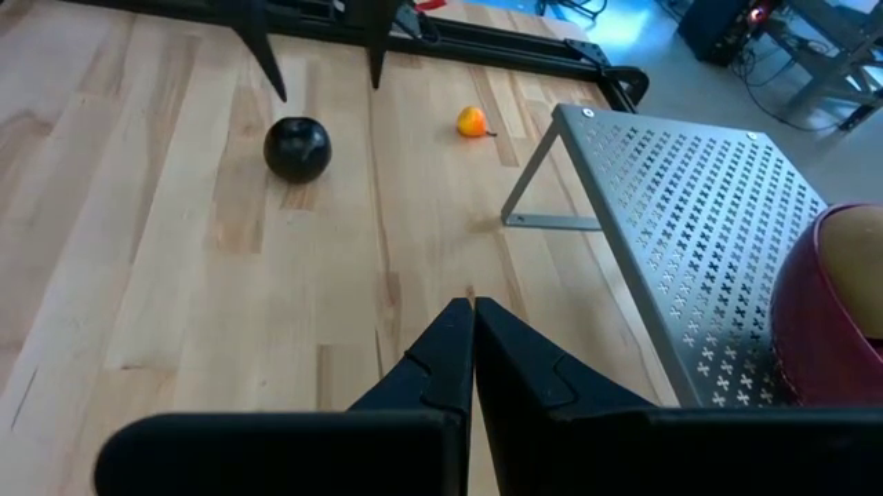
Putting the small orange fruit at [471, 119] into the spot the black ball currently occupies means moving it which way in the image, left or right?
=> left
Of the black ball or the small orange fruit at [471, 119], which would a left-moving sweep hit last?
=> the black ball
